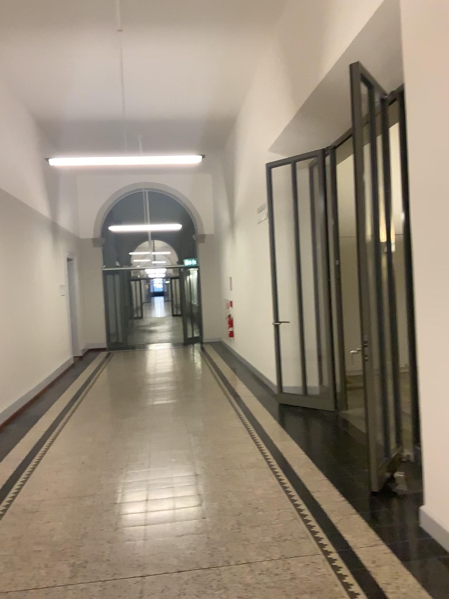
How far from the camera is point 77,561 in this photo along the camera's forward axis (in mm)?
2875

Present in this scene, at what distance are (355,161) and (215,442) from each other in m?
2.92

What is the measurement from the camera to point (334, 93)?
4.62 metres

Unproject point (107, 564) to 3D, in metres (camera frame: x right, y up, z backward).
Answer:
(-0.66, -1.54, -2.83)

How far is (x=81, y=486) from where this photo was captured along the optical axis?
13.1 feet

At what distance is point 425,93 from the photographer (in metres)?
2.76

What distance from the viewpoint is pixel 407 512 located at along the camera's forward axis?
3.24 meters

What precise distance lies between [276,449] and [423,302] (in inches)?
87.6

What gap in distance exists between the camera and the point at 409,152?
293 centimetres

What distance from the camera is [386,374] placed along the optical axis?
3936 millimetres

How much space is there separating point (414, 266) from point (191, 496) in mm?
2260

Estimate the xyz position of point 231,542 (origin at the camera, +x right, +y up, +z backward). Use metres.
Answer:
(0.05, -1.50, -2.99)

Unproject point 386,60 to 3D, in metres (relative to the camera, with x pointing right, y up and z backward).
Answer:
(1.26, 1.80, -3.87)

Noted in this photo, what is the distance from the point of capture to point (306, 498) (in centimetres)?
354

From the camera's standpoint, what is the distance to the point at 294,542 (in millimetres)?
2965

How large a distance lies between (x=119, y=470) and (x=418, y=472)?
8.04 feet

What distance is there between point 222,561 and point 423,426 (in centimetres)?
143
